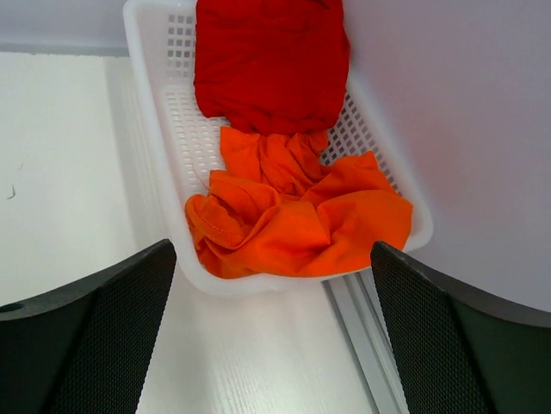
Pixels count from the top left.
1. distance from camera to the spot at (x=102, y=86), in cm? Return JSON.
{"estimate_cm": 42.2}
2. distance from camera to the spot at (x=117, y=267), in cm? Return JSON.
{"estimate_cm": 10.8}
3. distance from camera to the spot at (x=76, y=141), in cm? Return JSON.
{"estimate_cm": 37.5}
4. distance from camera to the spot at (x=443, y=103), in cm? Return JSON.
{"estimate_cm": 32.7}
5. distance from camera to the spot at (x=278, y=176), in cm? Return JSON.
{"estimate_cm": 40.5}
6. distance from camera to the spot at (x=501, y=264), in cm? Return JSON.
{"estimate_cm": 29.9}
